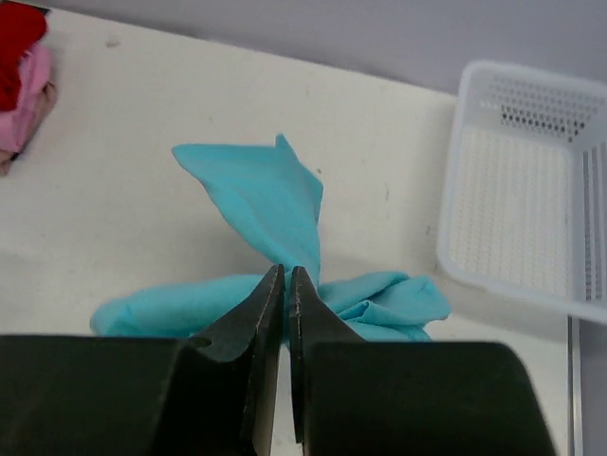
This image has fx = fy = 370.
Seen from the camera, the spot at x=420, y=176 lies at a depth of 0.585 m.
In this photo, of the spot at x=582, y=211 and the spot at x=450, y=93, the one closer to the camera is the spot at x=582, y=211.
From the viewpoint of this photo, the spot at x=321, y=161 is 0.593 m away.
